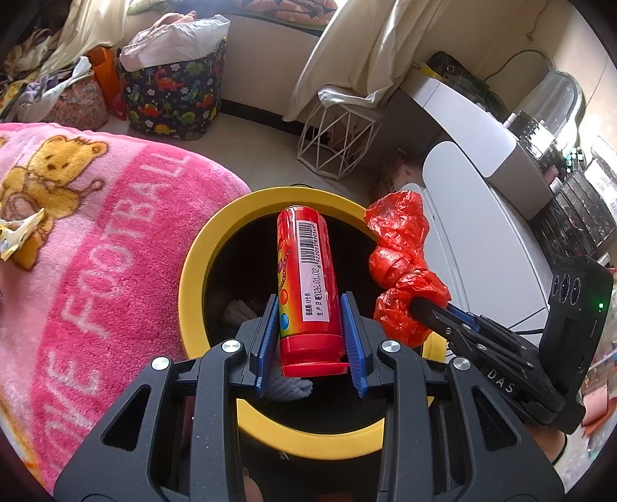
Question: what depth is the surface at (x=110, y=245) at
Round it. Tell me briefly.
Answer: From where the picture was taken, the surface at (x=110, y=245) is about 7 in away.

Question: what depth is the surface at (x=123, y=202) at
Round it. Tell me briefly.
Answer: From where the picture was taken, the surface at (x=123, y=202) is about 8 in away.

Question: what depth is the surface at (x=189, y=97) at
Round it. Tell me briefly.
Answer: From where the picture was taken, the surface at (x=189, y=97) is about 32 in away.

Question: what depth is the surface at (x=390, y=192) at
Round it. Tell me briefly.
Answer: From where the picture was taken, the surface at (x=390, y=192) is about 41 in away.

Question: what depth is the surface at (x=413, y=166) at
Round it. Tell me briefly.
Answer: From where the picture was taken, the surface at (x=413, y=166) is about 41 in away.

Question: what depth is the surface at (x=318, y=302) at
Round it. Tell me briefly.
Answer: From where the picture was taken, the surface at (x=318, y=302) is about 4 in away.

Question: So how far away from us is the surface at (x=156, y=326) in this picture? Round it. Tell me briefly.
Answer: The surface at (x=156, y=326) is at a depth of 6 in.

